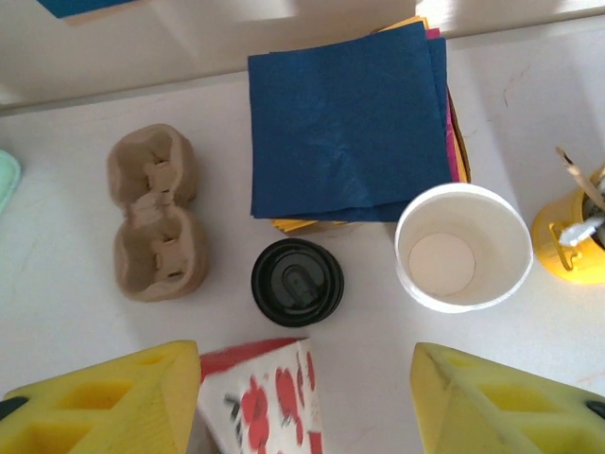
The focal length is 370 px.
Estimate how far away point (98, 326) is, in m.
0.494
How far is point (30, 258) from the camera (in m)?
0.549
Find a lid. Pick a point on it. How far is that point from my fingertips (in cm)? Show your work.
Where the fingertips would meet: pixel (306, 359), depth ≈ 9.4 cm
Lid: pixel (297, 276), depth ≈ 39.0 cm
Forward = object depth - fingertip depth = 39.0 - 9.4 = 29.6 cm
Right of the fingertips ≈ -0.5 cm
Down from the fingertips ≈ 1.8 cm
Straight-line distance = √(forward² + right² + down²) = √(29.6² + (-0.5)² + 1.8²) = 29.7 cm
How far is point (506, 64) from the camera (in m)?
0.439
